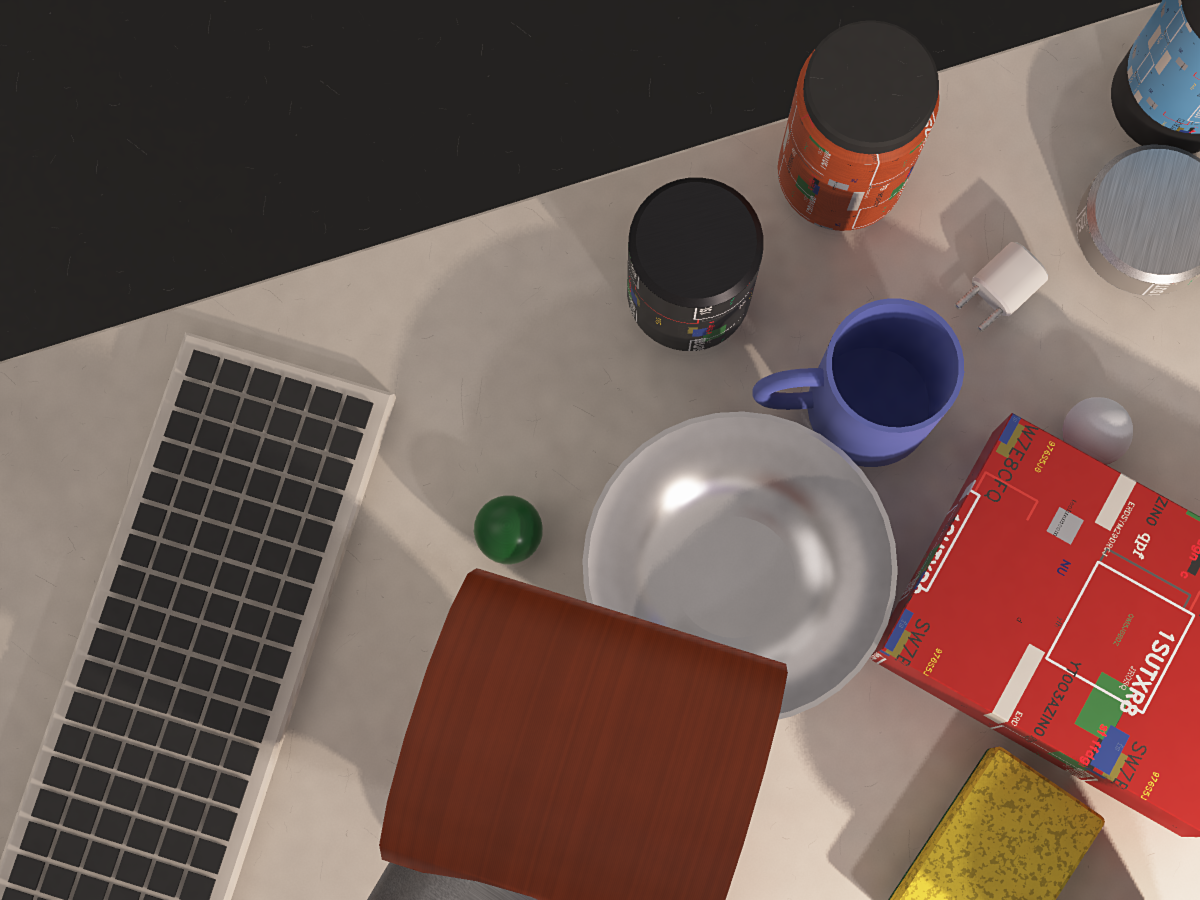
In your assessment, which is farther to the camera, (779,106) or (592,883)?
(779,106)

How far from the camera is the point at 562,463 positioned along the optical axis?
116.4 centimetres

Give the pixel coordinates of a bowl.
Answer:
(749, 547)

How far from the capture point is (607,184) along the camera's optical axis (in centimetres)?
119.5

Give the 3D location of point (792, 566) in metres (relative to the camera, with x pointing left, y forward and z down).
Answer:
(-0.112, 1.148, 0.068)

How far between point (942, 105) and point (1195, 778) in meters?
0.426

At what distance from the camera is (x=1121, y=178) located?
1.157m

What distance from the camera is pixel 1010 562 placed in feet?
3.580

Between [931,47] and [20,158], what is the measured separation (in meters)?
0.870

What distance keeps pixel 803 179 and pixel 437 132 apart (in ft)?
2.616

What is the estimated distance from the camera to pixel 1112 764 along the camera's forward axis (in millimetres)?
1071

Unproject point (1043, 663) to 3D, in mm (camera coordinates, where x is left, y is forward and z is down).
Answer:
(-243, 1081, 117)

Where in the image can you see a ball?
(1099, 429)

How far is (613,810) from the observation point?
561mm

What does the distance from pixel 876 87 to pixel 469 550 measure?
353mm

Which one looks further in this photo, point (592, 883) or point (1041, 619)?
point (1041, 619)

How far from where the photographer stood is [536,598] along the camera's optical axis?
1.953ft

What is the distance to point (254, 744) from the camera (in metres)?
1.121
